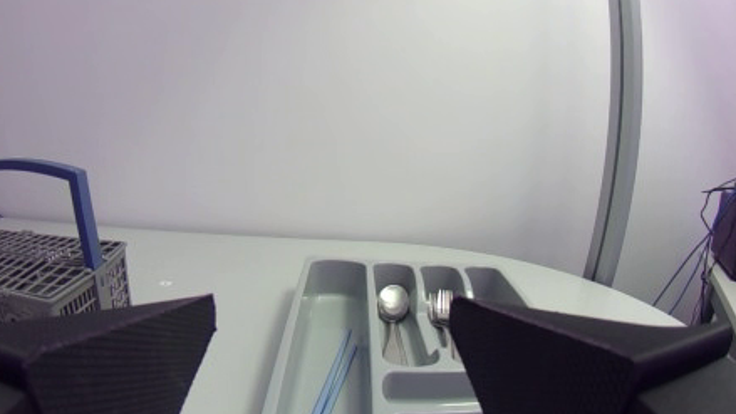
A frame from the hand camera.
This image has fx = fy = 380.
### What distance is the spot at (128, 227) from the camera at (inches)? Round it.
30 inches

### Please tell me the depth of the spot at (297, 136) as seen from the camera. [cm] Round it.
76 centimetres

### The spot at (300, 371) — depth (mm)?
357 millimetres

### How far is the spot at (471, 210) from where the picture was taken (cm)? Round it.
84 centimetres

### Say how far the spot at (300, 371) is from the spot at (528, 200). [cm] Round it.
69 centimetres

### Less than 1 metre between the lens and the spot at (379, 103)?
yes

